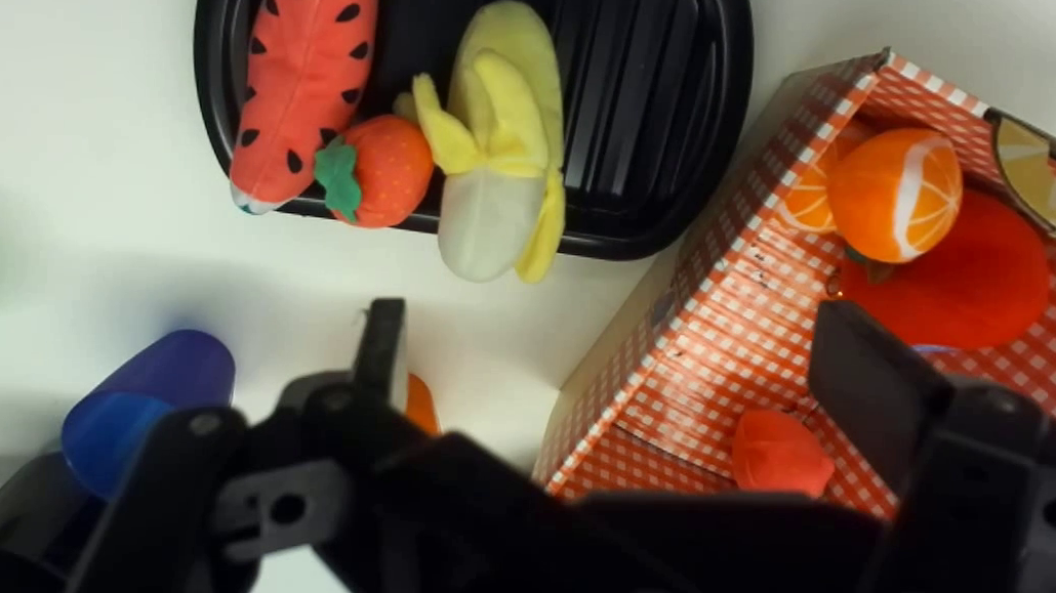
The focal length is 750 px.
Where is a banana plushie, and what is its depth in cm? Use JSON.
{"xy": [495, 135], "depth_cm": 31.9}
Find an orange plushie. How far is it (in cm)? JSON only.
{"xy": [896, 181], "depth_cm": 29.6}
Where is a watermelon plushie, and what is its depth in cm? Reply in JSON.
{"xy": [314, 28], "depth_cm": 32.1}
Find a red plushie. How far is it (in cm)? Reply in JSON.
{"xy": [961, 299], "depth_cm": 32.2}
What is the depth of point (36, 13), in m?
0.381
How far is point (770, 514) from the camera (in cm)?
9.3
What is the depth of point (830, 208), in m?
0.331
